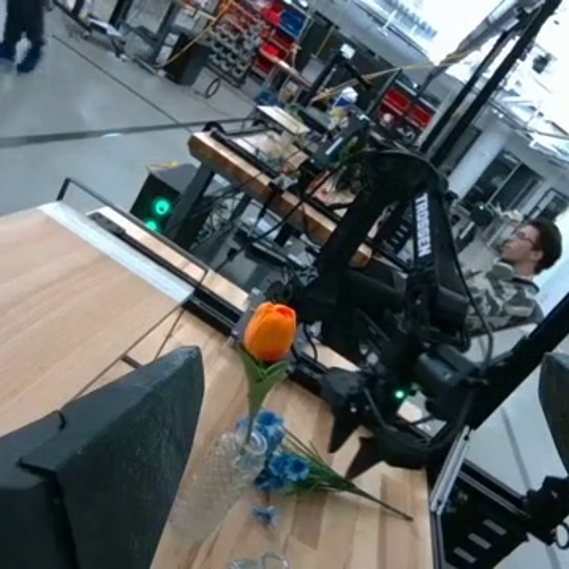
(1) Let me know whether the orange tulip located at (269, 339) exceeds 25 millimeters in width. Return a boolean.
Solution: true
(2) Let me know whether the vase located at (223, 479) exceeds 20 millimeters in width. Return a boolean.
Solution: true
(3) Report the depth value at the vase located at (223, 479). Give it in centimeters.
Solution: Approximately 50.7 centimeters.
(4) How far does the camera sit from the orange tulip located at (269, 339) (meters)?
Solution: About 0.384 meters.
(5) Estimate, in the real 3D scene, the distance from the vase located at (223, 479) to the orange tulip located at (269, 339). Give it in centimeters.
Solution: Looks like 20.5 centimeters.
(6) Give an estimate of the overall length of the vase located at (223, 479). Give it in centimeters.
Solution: That's around 14.1 centimeters.
